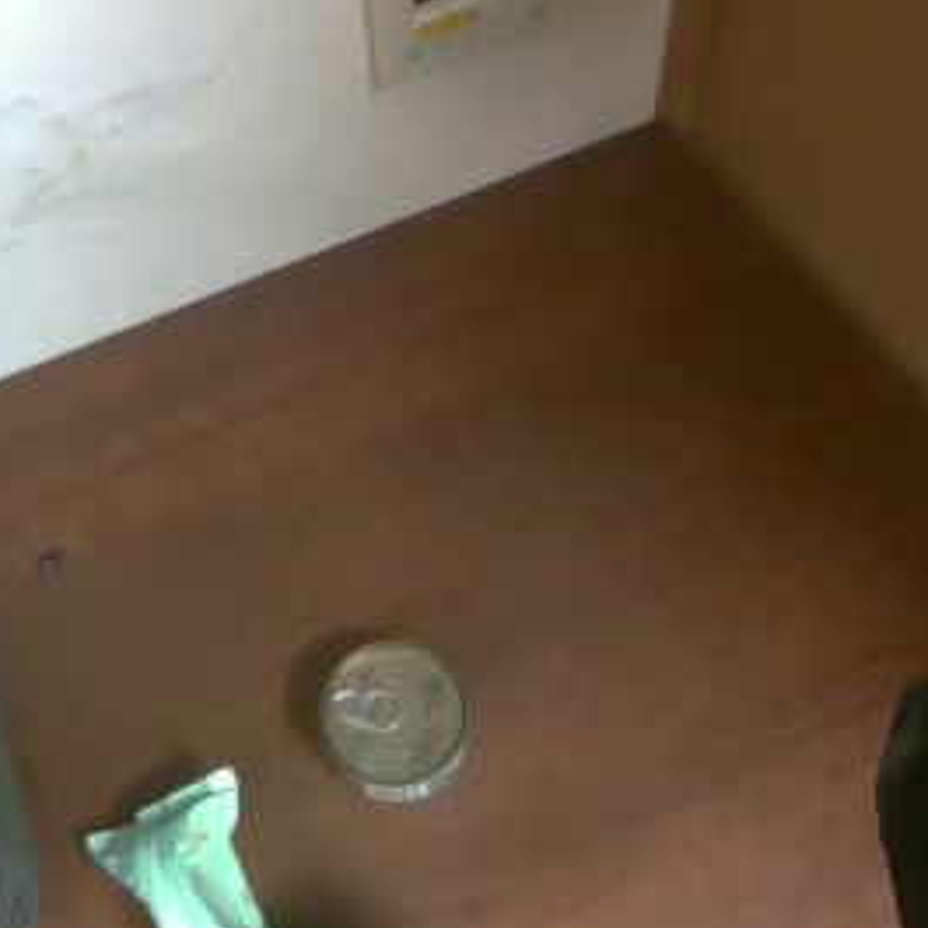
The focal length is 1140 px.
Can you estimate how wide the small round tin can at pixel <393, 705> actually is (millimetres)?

about 73 mm

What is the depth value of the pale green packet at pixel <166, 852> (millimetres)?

about 536 mm

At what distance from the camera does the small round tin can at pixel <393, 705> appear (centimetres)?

about 58.4 cm

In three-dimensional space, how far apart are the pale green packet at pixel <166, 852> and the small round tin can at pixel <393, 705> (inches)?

about 5.2 in

